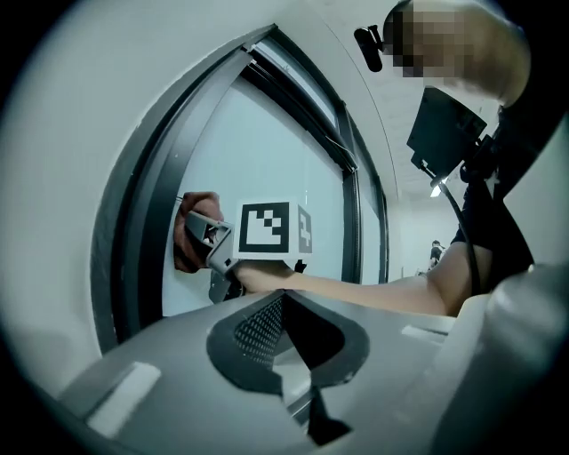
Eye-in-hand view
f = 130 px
Input: Does point (196, 220) sit beyond the 10 cm mark from the camera? Format: JSON
Output: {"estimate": true}
Input: Depth of point (174, 195) from the viewer, in centimeters? Format: JSON
Output: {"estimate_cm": 15.6}
Input: Length of the straight line joining point (243, 139) and point (174, 195), in centimeters? Format: JSON
Output: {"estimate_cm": 27.7}
